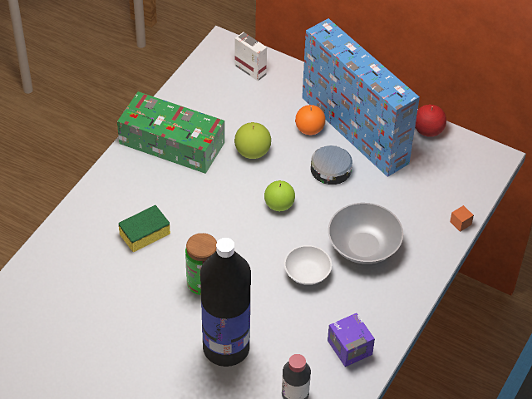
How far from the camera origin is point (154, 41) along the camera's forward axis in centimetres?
408.8

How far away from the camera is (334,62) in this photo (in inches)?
106.74

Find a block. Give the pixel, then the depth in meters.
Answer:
(461, 218), 2.653 meters

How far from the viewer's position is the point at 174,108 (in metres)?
2.77

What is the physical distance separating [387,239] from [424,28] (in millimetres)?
600

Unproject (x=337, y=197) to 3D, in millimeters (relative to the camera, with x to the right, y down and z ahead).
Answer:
(147, -4, 2722)

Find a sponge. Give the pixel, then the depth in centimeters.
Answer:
(144, 228), 261.5 centimeters

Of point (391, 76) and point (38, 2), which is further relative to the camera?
point (38, 2)

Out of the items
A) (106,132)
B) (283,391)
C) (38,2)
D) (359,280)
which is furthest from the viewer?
(38,2)

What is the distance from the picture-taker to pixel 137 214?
263.7cm

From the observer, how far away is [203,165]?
2.74 metres

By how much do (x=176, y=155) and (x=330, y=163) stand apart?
1.043 ft

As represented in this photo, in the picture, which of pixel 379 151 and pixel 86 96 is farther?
pixel 86 96

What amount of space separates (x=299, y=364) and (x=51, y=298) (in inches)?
20.70

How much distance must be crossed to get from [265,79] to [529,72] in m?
0.58

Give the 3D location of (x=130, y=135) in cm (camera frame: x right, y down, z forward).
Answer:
(-28.0, -13.4, 276.4)

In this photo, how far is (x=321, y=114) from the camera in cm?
279.8

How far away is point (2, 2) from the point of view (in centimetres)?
418.7

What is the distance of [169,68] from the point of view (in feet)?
13.17
